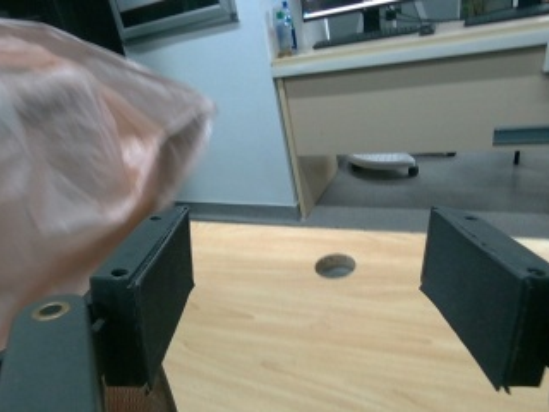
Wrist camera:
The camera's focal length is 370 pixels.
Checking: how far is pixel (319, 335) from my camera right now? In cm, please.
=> 36.1 cm
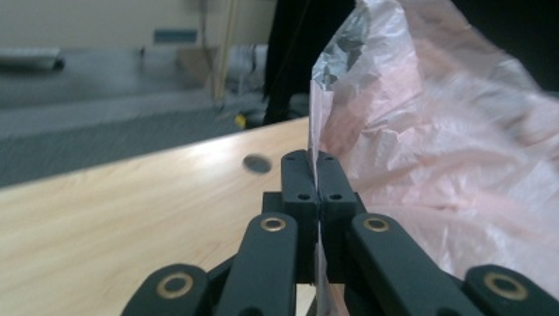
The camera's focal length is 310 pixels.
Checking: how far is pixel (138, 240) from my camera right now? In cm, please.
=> 35.0 cm
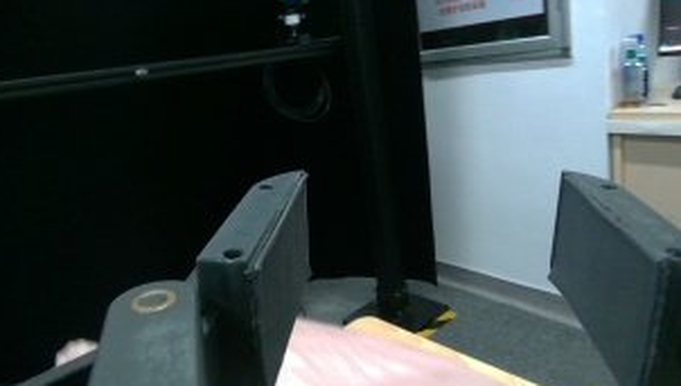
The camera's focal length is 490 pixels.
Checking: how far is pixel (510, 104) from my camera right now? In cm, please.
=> 160.7 cm
